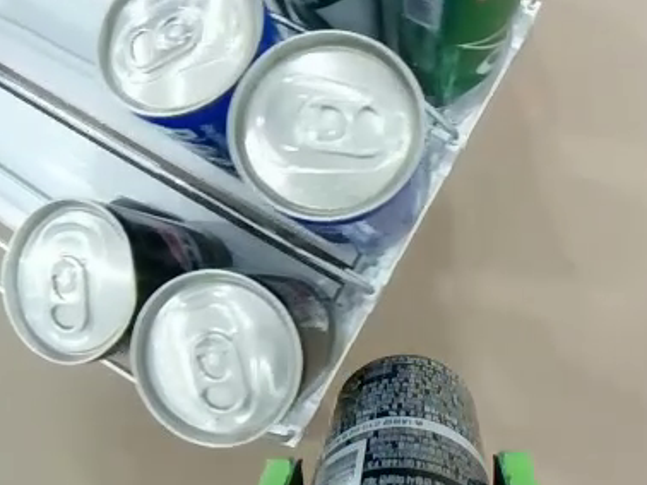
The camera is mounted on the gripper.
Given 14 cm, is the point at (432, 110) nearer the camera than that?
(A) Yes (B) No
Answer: B
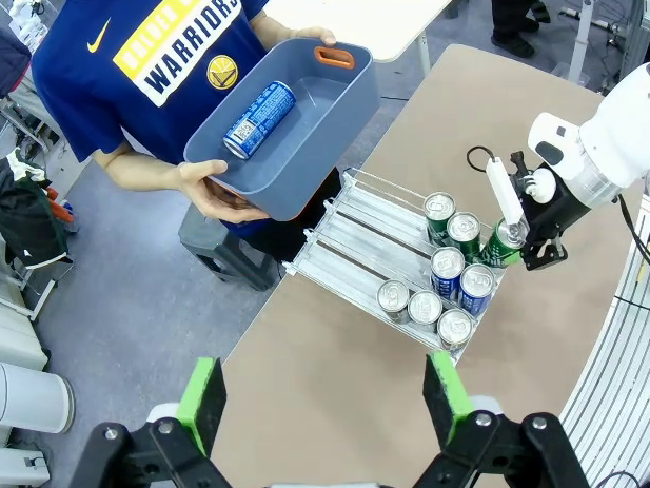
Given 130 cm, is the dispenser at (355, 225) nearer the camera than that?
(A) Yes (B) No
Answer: A
